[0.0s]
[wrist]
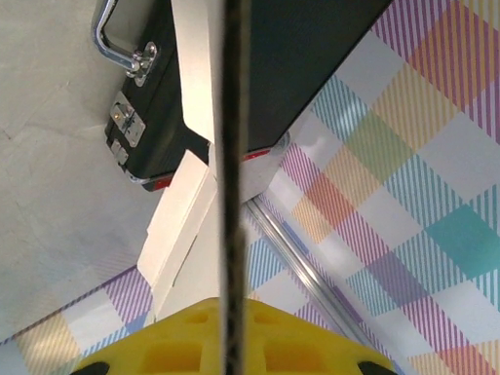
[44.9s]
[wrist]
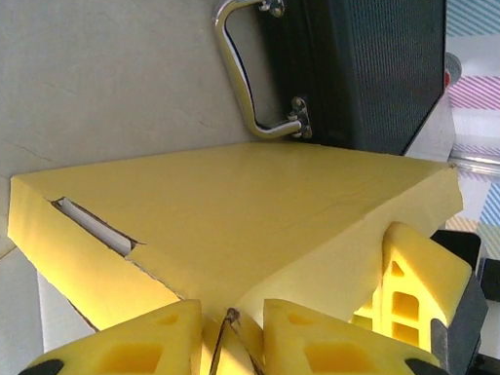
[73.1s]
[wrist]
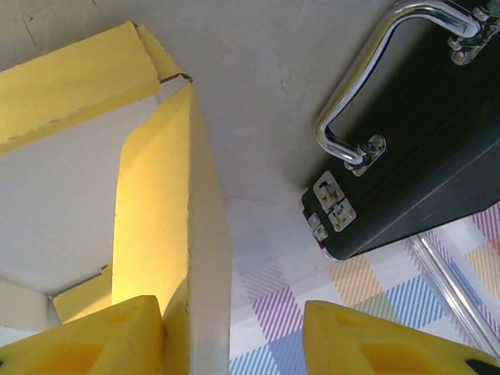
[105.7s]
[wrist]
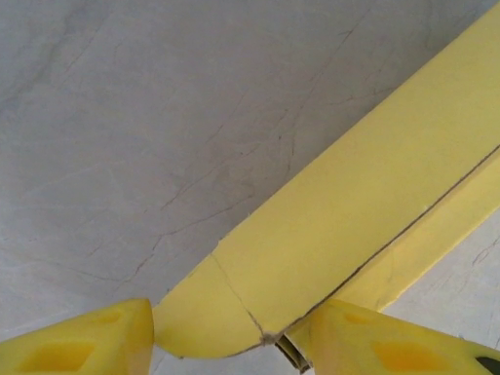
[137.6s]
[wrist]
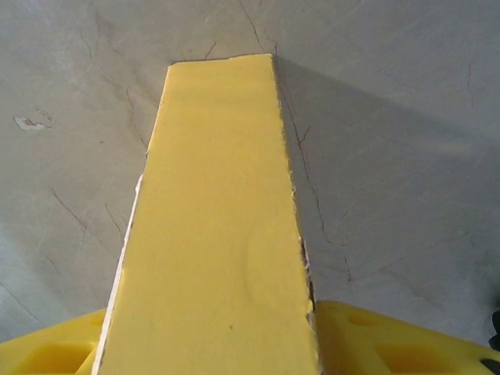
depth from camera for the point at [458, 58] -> 110mm
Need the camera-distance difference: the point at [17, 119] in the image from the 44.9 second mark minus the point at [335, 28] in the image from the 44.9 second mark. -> -68mm
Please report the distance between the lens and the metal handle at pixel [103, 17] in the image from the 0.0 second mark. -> 236mm
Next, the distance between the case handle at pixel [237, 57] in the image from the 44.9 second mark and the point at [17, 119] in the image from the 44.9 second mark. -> 136mm
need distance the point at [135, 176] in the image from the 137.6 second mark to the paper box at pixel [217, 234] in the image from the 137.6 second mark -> 83mm
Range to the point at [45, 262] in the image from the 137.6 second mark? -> 186mm
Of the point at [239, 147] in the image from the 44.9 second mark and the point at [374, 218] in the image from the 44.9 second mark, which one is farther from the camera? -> the point at [239, 147] in the image from the 44.9 second mark
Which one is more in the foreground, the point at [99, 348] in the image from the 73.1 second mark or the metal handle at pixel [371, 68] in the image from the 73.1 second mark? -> the point at [99, 348] in the image from the 73.1 second mark
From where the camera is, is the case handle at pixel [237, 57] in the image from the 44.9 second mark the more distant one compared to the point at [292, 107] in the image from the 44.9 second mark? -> no
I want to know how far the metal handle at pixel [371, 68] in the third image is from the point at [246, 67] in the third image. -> 67mm
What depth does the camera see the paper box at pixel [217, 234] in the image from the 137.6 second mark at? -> 70mm
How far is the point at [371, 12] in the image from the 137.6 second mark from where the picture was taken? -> 100mm
